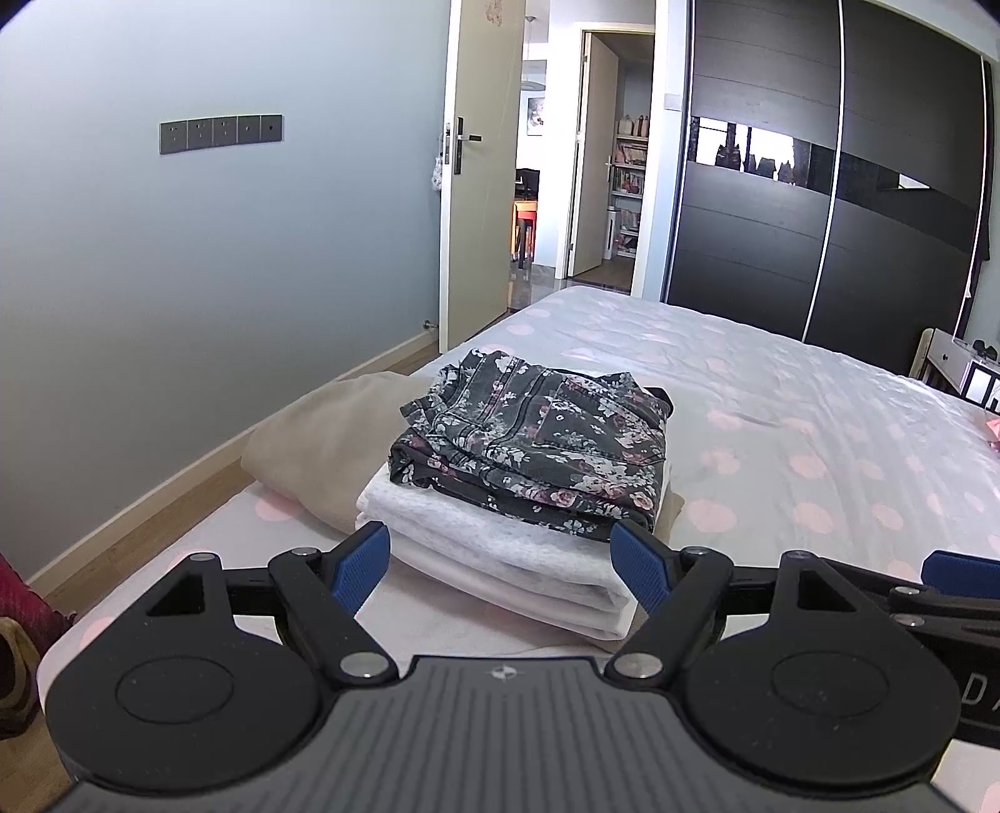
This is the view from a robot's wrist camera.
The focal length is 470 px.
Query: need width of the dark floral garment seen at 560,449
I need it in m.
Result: Best guess: 0.243 meters.
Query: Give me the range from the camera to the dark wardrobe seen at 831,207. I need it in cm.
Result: I'd estimate 163.1 centimeters.
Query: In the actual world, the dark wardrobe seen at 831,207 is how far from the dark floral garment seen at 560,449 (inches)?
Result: About 86.7 inches apart.
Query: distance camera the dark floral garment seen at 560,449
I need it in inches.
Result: That's 15.0 inches.
